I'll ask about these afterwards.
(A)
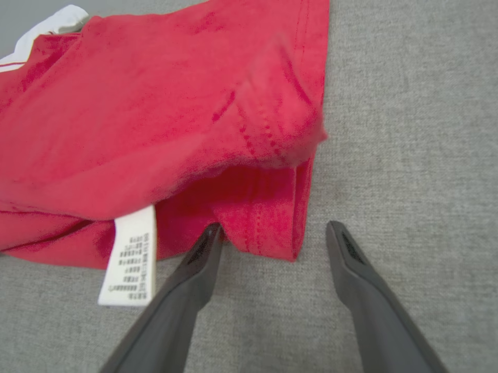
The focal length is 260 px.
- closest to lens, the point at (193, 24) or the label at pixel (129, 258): the label at pixel (129, 258)
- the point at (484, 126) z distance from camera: 9 centimetres
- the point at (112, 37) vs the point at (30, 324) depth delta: 7 centimetres
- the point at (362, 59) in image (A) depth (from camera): 13 centimetres
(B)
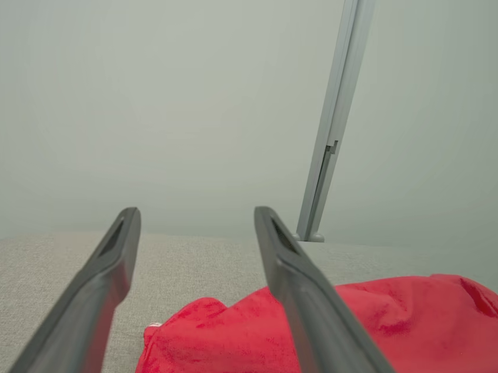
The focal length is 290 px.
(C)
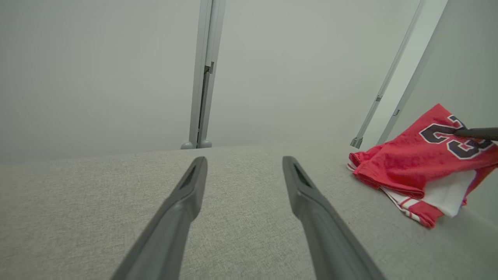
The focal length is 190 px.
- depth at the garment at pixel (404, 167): 35 centimetres
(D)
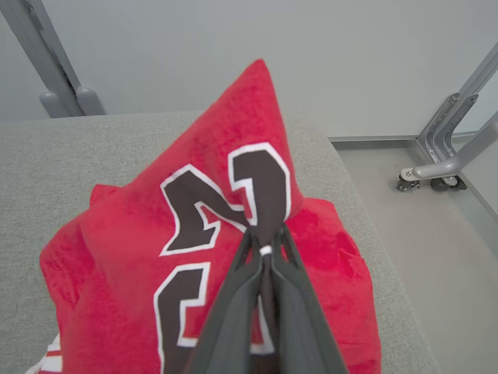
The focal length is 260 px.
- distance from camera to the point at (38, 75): 52 centimetres
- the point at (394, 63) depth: 63 centimetres
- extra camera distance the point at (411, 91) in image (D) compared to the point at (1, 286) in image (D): 53 centimetres
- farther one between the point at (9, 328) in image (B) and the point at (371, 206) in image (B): the point at (371, 206) in image (B)
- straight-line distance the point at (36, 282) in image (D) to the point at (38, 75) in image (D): 51 centimetres
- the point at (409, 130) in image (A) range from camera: 10 centimetres
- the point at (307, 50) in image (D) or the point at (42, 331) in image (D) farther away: the point at (307, 50) in image (D)
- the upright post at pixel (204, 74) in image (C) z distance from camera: 58 centimetres
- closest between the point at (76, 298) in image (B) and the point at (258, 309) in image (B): the point at (76, 298) in image (B)
